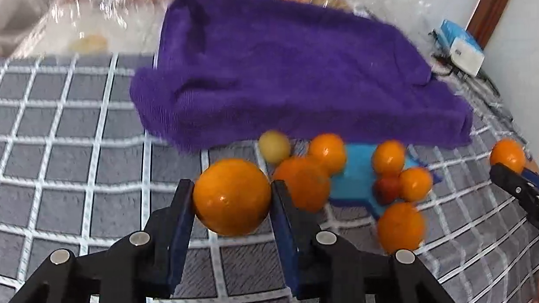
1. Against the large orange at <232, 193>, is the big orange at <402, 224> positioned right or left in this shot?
right
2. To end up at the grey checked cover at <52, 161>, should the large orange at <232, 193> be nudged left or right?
left
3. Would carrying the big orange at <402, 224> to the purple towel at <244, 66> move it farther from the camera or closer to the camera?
farther
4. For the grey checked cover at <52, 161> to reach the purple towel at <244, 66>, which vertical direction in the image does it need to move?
up
